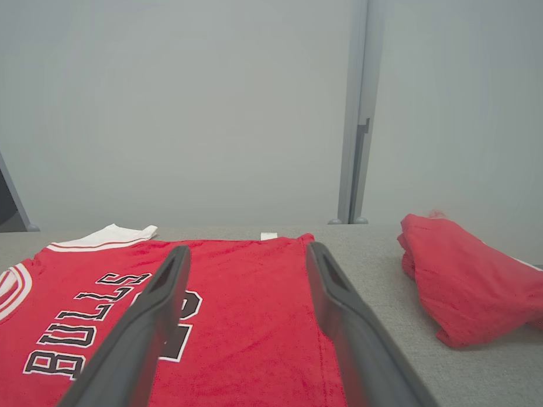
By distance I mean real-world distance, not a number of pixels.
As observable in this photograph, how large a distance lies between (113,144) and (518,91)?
3.172ft

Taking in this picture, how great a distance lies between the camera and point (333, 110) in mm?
713

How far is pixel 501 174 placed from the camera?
2.510 feet

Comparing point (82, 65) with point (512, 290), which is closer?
point (512, 290)

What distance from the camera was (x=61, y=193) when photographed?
0.80 m

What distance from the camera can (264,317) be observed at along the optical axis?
0.930 ft

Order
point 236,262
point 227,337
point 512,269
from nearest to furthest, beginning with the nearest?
point 227,337 → point 512,269 → point 236,262

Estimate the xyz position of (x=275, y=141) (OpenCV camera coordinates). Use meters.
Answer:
(0.007, -0.152, 0.740)

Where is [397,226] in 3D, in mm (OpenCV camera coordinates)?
(206, 39, 495)

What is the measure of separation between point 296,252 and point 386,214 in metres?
0.50

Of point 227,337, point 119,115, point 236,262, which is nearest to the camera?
point 227,337

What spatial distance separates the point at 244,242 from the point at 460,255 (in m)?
0.26

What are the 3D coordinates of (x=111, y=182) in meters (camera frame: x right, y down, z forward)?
(-0.452, -0.061, 0.785)

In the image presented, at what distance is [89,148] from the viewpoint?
2.456 ft

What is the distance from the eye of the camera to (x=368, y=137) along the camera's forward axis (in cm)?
73.6

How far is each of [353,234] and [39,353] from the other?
422mm

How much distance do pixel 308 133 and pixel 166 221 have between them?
18.22 inches

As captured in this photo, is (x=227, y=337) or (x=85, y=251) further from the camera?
(x=85, y=251)

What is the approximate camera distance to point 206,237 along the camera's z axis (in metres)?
0.46

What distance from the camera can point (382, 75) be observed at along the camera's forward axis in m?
0.68

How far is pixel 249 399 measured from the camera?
20.8 cm

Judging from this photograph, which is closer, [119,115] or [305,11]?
[305,11]

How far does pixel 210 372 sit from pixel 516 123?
84.9cm
